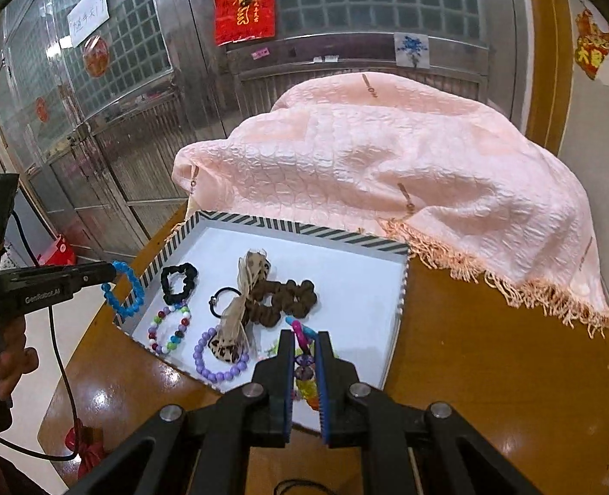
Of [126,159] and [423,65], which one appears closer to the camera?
[423,65]

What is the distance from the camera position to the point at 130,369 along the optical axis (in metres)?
0.260

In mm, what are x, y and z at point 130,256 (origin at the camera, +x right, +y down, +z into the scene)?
(-1209, 41, 1545)

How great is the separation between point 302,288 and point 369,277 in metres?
0.086

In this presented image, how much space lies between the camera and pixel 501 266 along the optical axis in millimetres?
285

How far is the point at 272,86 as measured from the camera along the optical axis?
0.593 m

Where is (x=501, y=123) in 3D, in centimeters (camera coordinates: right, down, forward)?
(36.6, -24.2, 35.0)

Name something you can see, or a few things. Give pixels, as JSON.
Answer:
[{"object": "blue bead bracelet", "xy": [125, 290]}, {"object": "purple bead bracelet", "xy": [219, 359]}, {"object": "clear multicoloured bead bracelet", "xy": [306, 376]}]

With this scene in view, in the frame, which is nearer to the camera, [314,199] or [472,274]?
[472,274]

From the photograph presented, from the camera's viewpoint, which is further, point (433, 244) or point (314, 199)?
point (314, 199)

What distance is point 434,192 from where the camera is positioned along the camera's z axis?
333mm

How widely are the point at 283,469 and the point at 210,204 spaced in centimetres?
39.6

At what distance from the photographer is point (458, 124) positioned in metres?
0.341

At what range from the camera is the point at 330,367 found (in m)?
0.091

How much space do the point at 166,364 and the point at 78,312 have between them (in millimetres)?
1908

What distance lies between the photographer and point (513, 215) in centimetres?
24.9

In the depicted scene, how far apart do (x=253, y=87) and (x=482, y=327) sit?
71.8 cm

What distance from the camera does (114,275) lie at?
0.212 m
